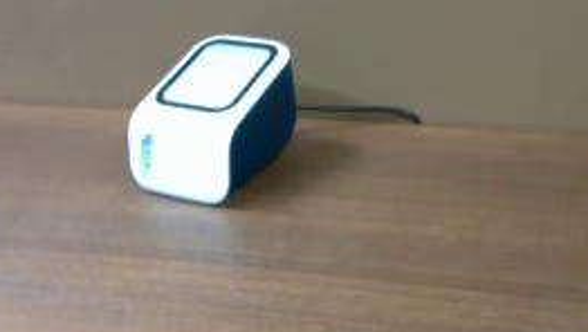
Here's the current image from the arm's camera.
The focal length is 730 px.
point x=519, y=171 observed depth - 53.9 cm
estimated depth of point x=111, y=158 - 64.0 cm
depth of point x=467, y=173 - 54.8 cm
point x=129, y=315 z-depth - 44.1 cm
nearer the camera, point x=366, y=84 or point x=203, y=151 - point x=203, y=151
